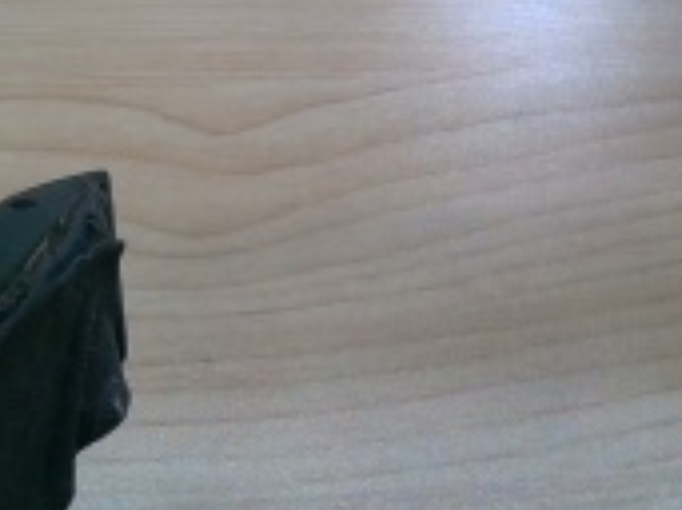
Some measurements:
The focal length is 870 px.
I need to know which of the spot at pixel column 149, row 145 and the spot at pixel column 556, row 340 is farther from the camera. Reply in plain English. The spot at pixel column 149, row 145, it's more distant.
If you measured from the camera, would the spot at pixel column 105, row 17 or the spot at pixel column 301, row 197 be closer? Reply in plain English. The spot at pixel column 301, row 197, it seems.
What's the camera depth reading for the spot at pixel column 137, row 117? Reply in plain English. 170 mm, roughly.
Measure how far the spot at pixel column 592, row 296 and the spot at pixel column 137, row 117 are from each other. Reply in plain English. My estimate is 92 mm.
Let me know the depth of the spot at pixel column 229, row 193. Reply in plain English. Depth: 157 mm.
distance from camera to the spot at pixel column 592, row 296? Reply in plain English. Approximately 143 mm.
